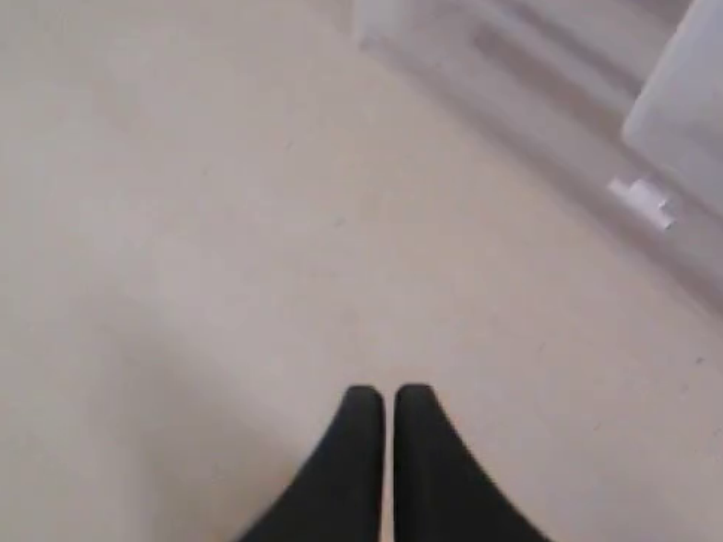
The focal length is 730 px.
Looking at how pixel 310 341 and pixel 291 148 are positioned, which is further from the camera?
pixel 291 148

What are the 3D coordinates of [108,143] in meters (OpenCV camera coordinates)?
(-0.118, -0.060, 0.350)

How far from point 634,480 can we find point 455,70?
0.690ft

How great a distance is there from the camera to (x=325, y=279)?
0.32m

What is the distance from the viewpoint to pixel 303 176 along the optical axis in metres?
0.35

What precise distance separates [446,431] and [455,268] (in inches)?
9.17

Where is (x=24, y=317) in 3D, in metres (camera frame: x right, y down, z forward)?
(-0.132, 0.018, 0.301)

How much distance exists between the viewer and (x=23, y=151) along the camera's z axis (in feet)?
1.13

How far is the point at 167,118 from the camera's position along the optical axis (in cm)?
36.1

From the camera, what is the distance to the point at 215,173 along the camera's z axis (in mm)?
346

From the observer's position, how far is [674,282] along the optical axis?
1.095 ft

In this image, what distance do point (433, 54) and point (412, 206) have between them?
0.09 metres

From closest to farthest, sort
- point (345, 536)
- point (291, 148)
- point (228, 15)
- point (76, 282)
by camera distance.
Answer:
point (345, 536)
point (76, 282)
point (291, 148)
point (228, 15)

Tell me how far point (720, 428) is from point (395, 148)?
0.19 metres

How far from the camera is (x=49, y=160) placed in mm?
342

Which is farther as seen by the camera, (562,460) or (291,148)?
(291,148)

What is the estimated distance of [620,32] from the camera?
28.0cm

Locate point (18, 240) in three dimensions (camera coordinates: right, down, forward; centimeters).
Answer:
(-14.4, -1.3, 31.9)

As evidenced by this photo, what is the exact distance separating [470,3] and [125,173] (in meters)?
0.17

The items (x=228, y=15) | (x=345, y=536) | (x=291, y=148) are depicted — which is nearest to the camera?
(x=345, y=536)

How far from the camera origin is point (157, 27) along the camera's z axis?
39.3 cm

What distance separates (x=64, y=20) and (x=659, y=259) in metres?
0.32
